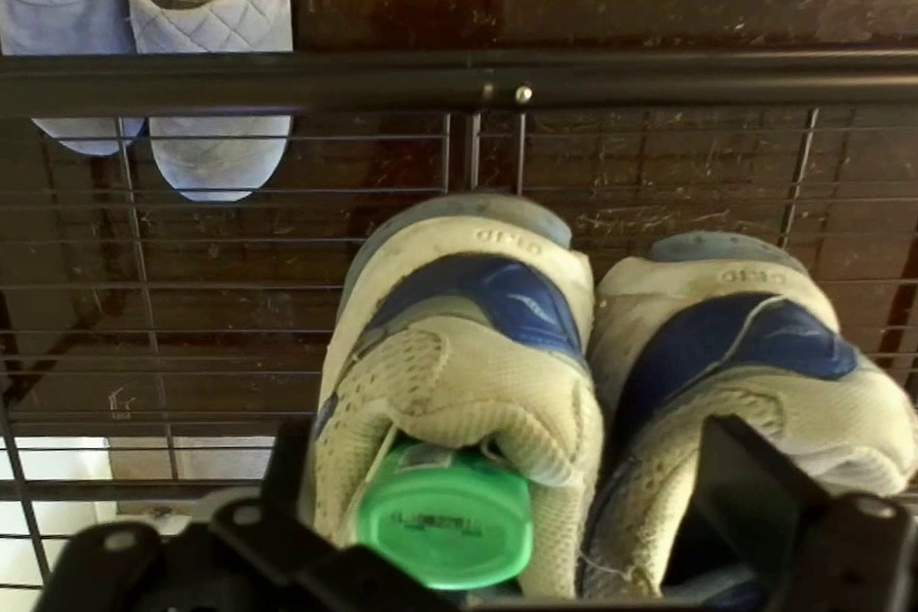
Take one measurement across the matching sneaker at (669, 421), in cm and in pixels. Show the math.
Real size ≈ 16.8 cm
Opposite edges: (325, 363), (917, 463)
Size in pixels = sqrt((917 - 325)^2 + (463 - 363)^2) = 600 px
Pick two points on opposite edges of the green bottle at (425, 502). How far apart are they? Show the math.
Real size ≈ 4.0 cm
Opposite edges: (369, 474), (529, 556)
Size in pixels = sqrt((529 - 369)^2 + (556 - 474)^2) = 180 px
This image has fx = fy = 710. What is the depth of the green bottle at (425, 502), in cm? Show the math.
Depth = focal length * real size / size in pixels = 710 * 4.0 / 180 = 15.8 cm
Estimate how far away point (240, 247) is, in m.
0.595
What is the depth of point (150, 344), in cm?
64.0
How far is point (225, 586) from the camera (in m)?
0.111
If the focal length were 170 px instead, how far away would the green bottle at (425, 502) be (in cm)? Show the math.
Depth = focal length * real size / size in pixels = 170 * 4.0 / 180 = 3.8 cm
